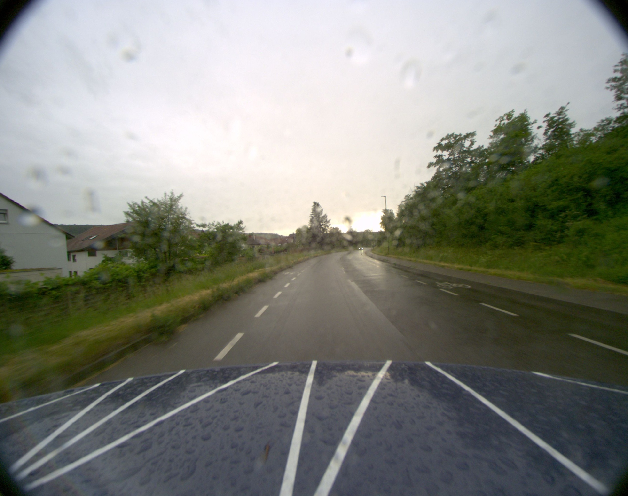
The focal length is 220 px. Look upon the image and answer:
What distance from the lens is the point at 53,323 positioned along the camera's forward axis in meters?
3.34

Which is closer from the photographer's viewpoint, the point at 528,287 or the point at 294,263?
the point at 528,287

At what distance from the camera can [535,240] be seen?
1051cm

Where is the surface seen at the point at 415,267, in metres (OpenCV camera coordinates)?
(6.20, 1.05, 13.62)

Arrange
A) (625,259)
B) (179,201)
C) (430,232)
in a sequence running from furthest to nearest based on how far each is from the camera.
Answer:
(430,232) > (179,201) > (625,259)

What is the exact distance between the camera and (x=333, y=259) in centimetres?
2963

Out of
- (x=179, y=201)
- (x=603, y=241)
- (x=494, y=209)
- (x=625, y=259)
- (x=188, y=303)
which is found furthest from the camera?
(x=179, y=201)

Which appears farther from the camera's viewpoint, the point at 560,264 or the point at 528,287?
the point at 560,264

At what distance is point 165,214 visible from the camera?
13552 mm

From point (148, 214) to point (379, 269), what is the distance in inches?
590

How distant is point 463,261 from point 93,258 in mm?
51704

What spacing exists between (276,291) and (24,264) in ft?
77.6

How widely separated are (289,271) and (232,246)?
4618mm

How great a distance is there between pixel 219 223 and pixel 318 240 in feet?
169

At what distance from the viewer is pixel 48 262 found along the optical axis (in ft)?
62.6

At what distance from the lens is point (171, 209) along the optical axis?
14.3 m

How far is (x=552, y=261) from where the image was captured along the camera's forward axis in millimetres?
8524

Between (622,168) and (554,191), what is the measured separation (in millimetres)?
2009

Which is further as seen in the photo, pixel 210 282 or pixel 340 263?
pixel 340 263

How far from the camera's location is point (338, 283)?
10060 mm

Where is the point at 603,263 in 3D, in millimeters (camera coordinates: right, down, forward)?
(9427, 418, 7214)

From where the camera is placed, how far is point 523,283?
7788 millimetres

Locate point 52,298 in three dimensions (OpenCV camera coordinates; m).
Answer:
(-8.70, 1.58, 7.31)
